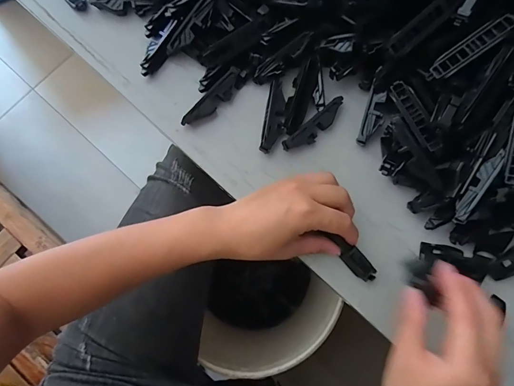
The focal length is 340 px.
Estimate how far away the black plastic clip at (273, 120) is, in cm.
35.4
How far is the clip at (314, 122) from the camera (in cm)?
34.9
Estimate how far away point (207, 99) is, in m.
0.35
